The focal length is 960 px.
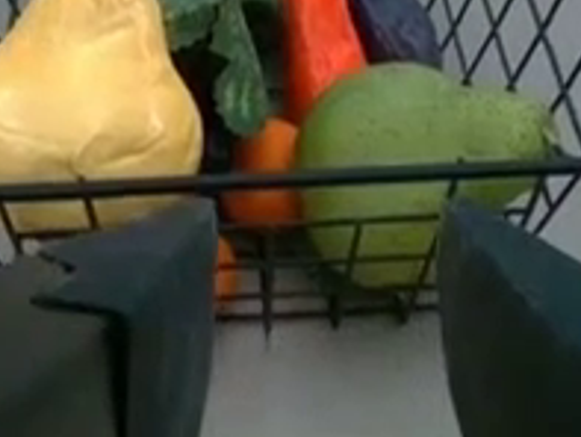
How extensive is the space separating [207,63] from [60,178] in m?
0.08

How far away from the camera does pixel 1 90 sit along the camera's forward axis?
0.28 metres

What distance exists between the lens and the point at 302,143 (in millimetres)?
338

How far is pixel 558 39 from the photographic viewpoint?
17.03 inches

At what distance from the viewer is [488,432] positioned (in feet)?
0.30

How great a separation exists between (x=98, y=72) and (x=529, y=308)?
0.710 feet

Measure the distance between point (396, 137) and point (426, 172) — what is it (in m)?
0.07

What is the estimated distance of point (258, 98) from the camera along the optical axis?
31.6 cm

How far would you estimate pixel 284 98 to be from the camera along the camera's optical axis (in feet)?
1.25

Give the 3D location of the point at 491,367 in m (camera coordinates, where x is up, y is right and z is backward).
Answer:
(-0.013, 0.018, -0.089)

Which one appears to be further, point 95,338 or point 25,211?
point 25,211

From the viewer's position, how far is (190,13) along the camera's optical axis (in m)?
0.31

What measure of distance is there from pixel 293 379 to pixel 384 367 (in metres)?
0.03

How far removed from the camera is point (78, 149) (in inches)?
10.54

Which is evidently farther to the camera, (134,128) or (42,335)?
(134,128)

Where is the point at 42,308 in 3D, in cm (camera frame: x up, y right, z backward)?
(-0.6, -1.6, -6.3)

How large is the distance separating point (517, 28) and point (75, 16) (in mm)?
229

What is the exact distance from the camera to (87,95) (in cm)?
27.2

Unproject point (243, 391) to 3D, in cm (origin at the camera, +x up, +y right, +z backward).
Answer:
(-5.9, -1.7, -34.0)

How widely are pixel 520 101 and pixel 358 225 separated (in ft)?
0.26
